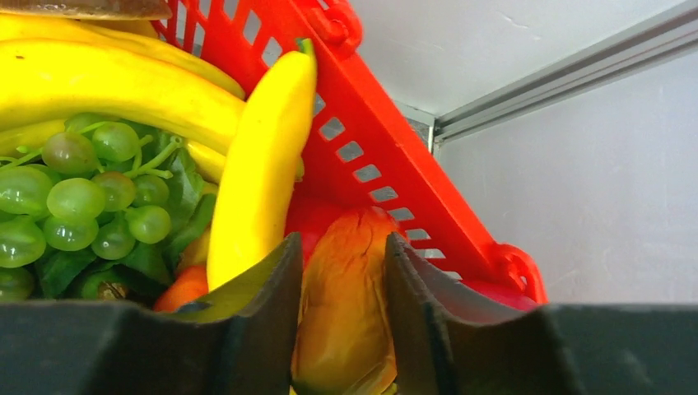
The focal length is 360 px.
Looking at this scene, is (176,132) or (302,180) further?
(302,180)

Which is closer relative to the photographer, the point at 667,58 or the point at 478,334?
the point at 478,334

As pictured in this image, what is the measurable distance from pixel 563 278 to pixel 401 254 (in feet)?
0.99

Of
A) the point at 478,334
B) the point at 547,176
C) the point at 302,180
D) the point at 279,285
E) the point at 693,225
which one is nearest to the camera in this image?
the point at 478,334

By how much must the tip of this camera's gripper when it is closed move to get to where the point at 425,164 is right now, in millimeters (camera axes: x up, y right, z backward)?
(34, 40, -26)

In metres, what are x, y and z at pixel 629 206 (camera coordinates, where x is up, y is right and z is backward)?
(-0.006, 0.241, -0.302)

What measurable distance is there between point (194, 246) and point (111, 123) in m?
0.07

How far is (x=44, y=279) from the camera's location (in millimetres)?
148

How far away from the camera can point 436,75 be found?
0.41m

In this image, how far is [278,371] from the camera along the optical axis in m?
0.09

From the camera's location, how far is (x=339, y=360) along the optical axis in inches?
4.31

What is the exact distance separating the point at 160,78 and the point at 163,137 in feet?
0.11

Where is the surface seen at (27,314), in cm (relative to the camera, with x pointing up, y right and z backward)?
(-1.1, -3.0, -3.3)

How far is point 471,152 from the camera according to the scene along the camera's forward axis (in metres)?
0.49

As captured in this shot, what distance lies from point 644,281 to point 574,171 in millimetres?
116

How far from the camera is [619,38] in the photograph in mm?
310

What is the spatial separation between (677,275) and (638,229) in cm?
4.3

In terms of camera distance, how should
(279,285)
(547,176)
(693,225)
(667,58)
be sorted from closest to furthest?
(279,285) → (693,225) → (667,58) → (547,176)

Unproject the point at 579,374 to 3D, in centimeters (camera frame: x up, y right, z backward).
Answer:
(-1.5, 2.0, -3.1)

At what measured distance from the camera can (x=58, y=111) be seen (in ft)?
0.51

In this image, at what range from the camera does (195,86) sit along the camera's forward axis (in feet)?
0.58

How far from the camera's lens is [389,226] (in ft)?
0.50

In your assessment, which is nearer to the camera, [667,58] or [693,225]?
[693,225]

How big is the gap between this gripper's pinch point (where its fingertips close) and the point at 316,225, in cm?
6.1

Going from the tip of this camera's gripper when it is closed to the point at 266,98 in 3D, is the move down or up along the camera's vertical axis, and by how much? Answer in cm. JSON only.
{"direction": "up", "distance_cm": 6.1}

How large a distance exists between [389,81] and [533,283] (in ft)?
1.05

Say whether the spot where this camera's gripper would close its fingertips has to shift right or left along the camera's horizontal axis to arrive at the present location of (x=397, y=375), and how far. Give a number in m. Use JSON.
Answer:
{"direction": "right", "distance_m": 0.018}
